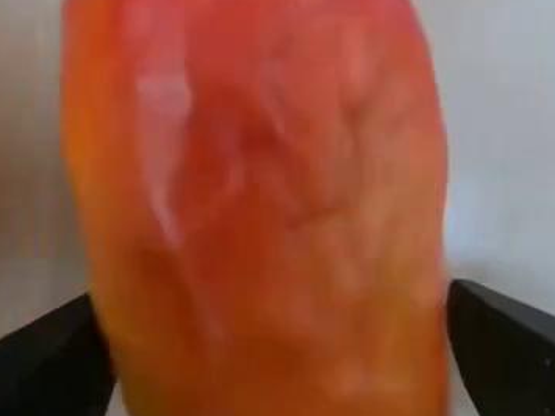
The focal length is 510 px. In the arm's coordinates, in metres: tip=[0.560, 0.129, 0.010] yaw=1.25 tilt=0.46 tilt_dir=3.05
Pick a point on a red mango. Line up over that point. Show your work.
Red mango: at (258, 199)
Where the gripper would land: (282, 302)
Gap right in the picture ≈ -0.003 m
Gap up in the picture ≈ 0.018 m
Picture right, in the arm's axes = (cos(yaw), sin(yaw)) = (cos(1.25), sin(1.25)) = (0.315, 0.949)
Picture up, in the arm's axes = (-sin(yaw), cos(yaw)) = (-0.949, 0.315)
Move = gap right * picture right + gap up * picture up = -0.003 * (0.315, 0.949) + 0.018 * (-0.949, 0.315) = (-0.018, 0.003) m
Target = tip + move = (0.560, 0.129) + (-0.018, 0.003) = (0.542, 0.132) m
Distance to move = sqrt((-0.018)^2 + 0.003^2) = 0.018 m
Already lined up (within 0.02 m)? 0.018 < 0.02, so yes
